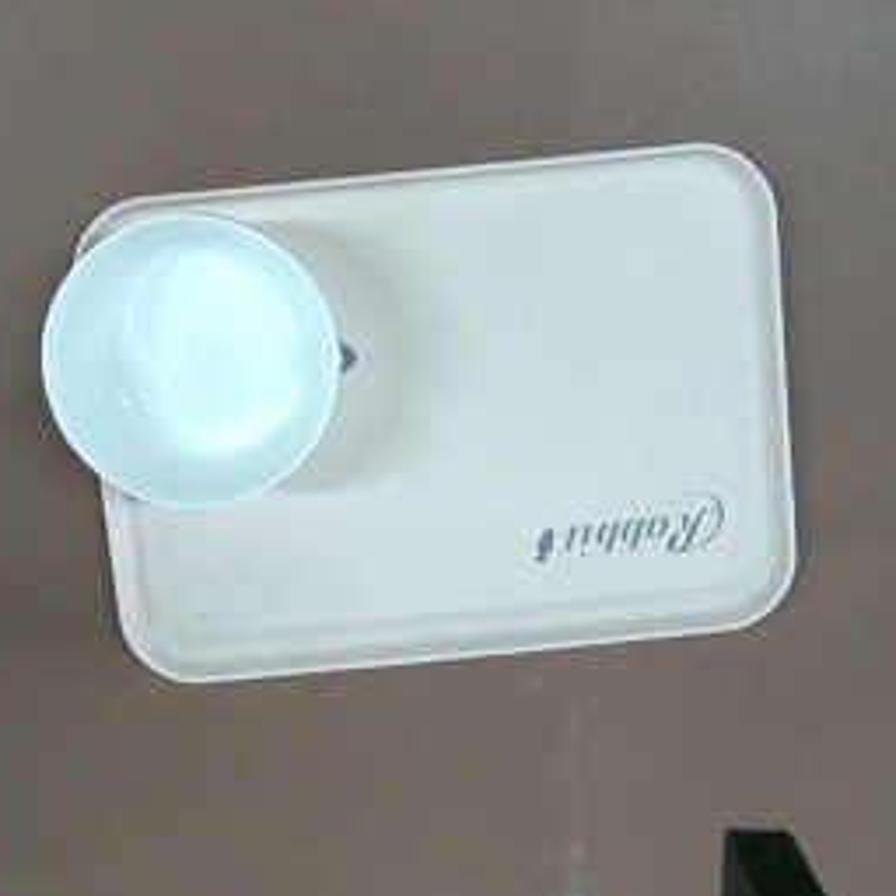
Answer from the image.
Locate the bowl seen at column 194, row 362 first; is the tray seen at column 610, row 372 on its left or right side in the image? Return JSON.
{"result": "right"}

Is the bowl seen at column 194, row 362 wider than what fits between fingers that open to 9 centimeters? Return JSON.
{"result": true}

